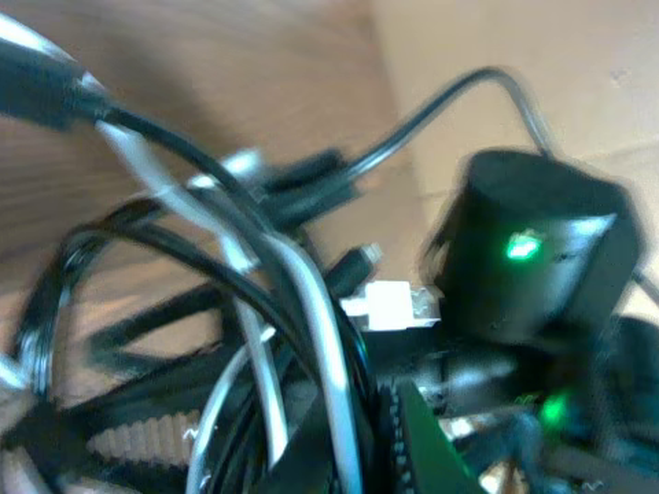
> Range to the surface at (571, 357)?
About 7.0 inches.
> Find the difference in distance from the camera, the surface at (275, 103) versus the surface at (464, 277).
About 13.4 inches.
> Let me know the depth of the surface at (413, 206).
About 32.7 inches.
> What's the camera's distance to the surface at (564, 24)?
About 27.0 inches.
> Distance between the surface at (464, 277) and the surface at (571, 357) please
About 2.5 inches.
